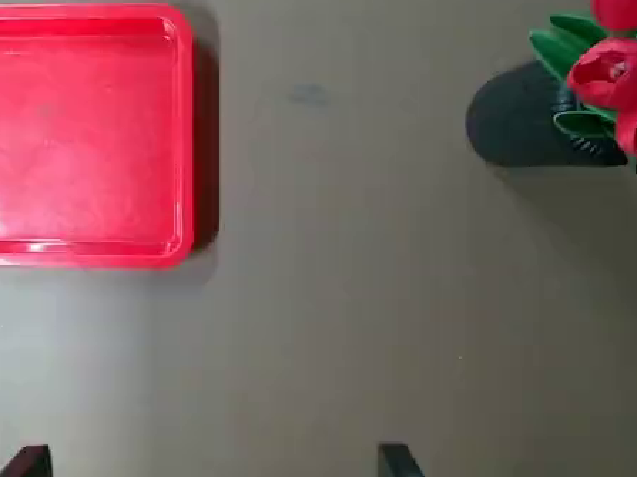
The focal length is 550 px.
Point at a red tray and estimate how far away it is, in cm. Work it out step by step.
Position in the image: (37, 121)
Opposite edges: (33, 6), (33, 264)
Apparent span = 264 - 6 = 258 px
Actual span: about 26.0 cm
Depth = focal length * actual span / apparent span = 550 * 26.0 / 258 = 55.4 cm
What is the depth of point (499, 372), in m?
0.599
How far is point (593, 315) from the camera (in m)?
0.583
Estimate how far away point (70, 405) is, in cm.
63.7
